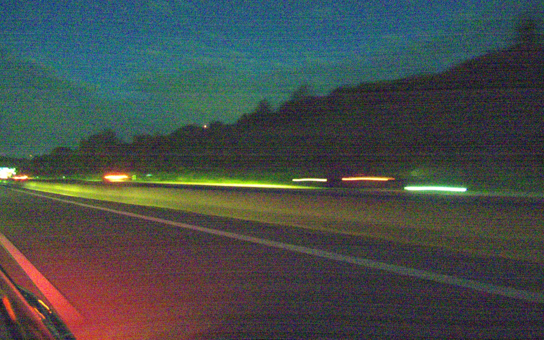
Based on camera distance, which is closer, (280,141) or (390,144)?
(390,144)

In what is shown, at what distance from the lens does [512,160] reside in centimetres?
2264

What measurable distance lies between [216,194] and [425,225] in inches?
256

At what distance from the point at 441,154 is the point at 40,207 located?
29415mm

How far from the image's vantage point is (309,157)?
110ft

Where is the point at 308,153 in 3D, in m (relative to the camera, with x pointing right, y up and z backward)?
(4.83, 1.75, -33.75)

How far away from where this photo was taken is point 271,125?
180 ft

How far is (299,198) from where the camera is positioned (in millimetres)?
7536

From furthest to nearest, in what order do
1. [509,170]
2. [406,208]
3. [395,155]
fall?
[395,155], [509,170], [406,208]

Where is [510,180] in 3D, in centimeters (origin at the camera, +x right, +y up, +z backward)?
(1780, -79, -2076)

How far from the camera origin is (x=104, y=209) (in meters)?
11.8

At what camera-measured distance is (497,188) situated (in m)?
18.2

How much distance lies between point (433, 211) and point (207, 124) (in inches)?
2514

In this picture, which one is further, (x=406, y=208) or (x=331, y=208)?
(x=331, y=208)

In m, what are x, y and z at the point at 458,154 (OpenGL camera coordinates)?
(17.09, 1.23, -25.31)

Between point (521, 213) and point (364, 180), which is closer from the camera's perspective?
point (521, 213)

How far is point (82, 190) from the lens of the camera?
18.7 m

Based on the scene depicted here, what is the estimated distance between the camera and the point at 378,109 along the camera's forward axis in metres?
40.5

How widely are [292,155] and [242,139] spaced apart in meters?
20.4

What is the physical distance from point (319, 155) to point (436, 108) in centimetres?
1483

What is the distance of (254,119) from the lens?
56.9 m

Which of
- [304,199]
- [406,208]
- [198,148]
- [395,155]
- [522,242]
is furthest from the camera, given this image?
[198,148]

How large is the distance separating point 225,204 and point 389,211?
529cm
